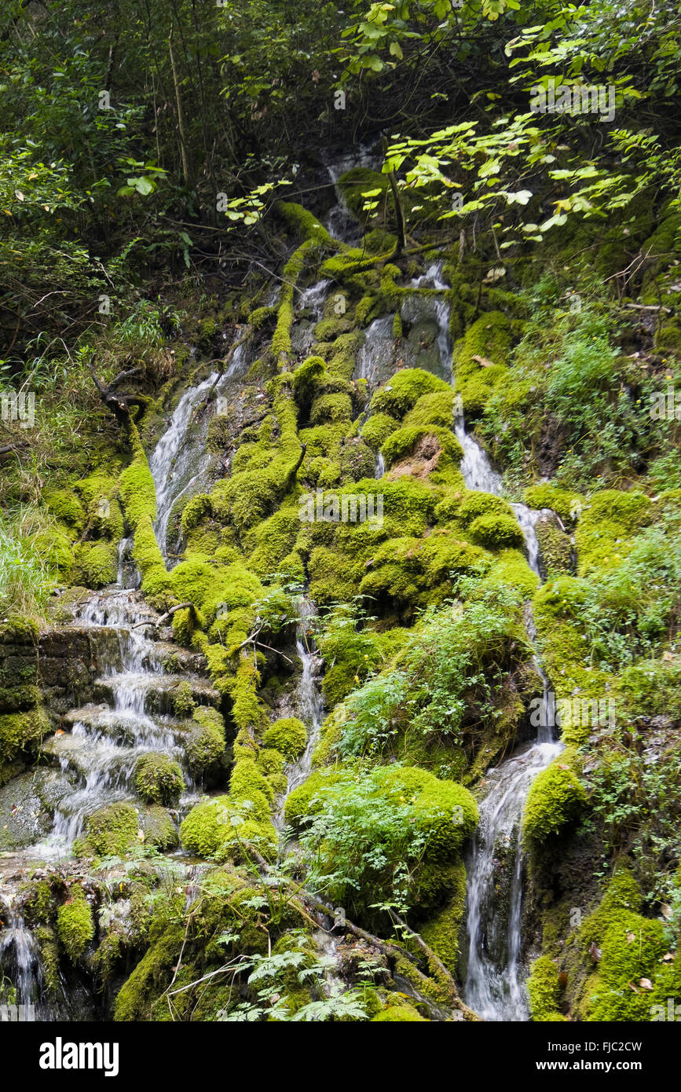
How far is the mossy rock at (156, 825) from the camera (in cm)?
547.3
